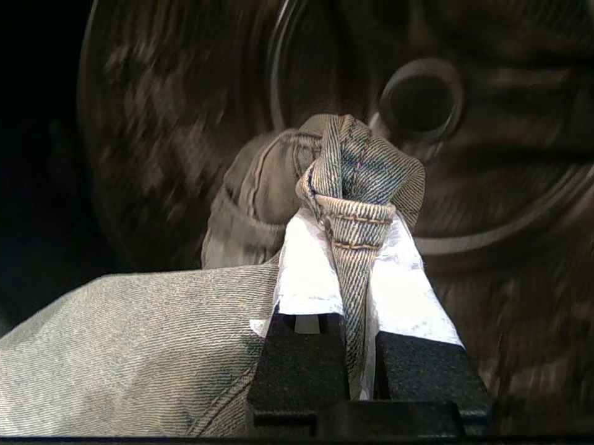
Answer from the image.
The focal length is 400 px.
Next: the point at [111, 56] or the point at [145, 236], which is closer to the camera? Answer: It's the point at [111, 56].
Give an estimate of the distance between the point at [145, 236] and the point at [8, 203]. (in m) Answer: Close to 0.125 metres.
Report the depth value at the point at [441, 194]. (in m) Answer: About 0.590 metres from the camera.
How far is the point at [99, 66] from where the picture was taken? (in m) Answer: Around 0.288 metres.
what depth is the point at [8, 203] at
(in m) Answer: The depth is 0.255 metres.
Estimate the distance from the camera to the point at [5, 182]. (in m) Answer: Depth: 0.250 metres.
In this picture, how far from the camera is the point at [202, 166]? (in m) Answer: Roughly 0.468 metres.
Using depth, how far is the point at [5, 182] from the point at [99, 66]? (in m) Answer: 0.102 metres
